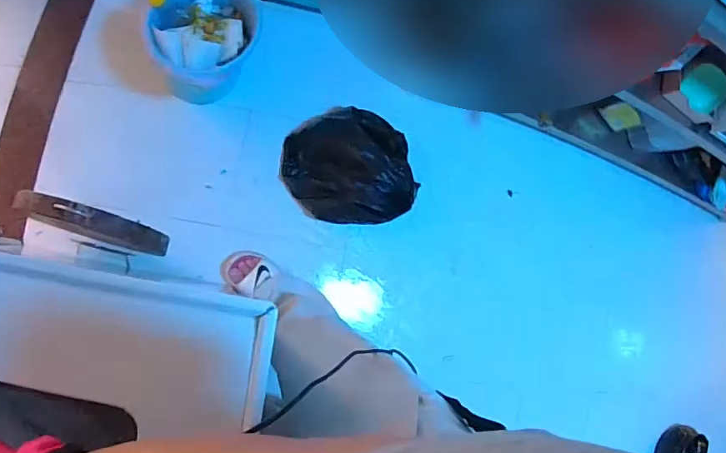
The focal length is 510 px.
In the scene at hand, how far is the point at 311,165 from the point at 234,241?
261 millimetres

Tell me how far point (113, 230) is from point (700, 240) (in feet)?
6.520

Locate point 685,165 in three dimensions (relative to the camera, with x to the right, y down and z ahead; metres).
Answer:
(1.125, -0.248, 1.533)

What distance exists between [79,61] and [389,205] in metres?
0.867

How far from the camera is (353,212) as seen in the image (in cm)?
122.3

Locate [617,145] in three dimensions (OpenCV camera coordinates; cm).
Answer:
(83.7, -28.8, 153.7)

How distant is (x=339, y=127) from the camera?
3.897 ft

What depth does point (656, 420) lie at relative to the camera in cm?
165.8

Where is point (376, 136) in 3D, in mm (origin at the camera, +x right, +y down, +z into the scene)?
(32, -207, 1160)

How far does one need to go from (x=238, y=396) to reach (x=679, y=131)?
4.409 ft

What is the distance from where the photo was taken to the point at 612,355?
1603 mm

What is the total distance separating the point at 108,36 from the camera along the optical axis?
44.12 inches

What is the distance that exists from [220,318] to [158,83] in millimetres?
902

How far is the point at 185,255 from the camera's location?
118.3 cm

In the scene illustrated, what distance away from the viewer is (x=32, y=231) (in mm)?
1072

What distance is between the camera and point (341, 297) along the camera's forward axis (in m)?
1.272

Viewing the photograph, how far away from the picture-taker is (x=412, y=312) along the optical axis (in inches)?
53.09
